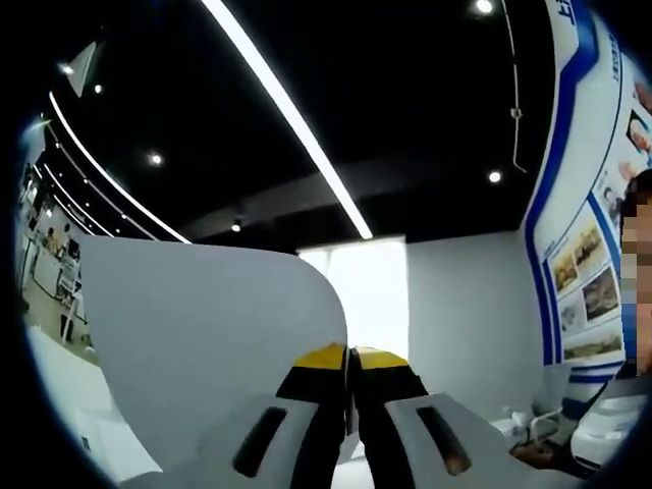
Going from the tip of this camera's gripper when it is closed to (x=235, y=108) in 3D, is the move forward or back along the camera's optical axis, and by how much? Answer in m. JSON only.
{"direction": "forward", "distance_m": 1.383}

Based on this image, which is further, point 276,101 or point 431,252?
point 431,252

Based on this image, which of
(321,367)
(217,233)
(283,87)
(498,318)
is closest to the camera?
(321,367)

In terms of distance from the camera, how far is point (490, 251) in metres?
2.32

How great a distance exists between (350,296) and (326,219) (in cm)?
107.8

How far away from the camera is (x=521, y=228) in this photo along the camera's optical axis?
7.463 feet

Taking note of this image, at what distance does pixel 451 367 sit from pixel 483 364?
36.9 centimetres

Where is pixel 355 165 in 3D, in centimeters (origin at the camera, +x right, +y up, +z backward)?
(10.4, 82.1, -212.5)

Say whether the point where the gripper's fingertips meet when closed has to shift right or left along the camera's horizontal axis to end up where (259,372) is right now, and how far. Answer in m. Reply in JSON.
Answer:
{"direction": "left", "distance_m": 0.040}

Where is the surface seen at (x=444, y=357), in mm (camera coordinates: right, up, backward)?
(1076, -1211, -1912)

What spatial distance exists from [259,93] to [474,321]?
314.2cm

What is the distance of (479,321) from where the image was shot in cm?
196.3

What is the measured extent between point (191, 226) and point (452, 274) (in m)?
4.33

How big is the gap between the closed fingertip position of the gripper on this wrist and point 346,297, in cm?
268.8

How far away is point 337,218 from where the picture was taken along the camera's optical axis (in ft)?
9.37

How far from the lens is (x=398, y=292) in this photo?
2519 mm

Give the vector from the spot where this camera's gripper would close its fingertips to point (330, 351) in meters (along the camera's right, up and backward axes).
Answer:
(-0.004, 0.004, 0.039)

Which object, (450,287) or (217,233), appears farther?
(217,233)

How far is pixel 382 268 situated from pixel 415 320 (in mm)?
819

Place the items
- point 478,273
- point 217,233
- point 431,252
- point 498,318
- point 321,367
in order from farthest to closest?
point 217,233, point 431,252, point 478,273, point 498,318, point 321,367

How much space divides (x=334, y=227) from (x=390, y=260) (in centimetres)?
90.3

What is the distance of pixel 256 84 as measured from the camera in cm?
132.9

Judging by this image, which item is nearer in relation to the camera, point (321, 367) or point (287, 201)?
point (321, 367)

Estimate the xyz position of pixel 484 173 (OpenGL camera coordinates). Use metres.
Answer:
(1.568, 0.800, -1.952)

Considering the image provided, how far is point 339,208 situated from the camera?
2671 mm

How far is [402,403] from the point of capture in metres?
0.04

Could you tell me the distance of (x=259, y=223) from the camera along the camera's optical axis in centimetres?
307.7
